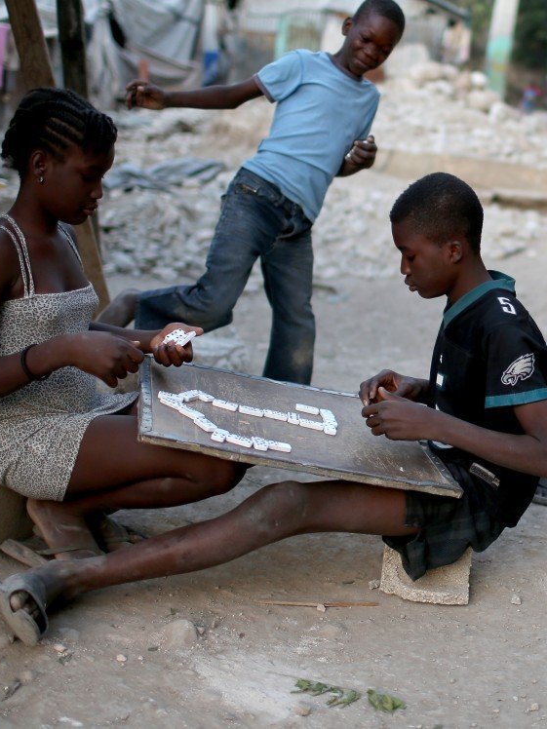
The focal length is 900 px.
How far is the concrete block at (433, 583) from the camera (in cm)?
276.4
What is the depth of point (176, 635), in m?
2.424
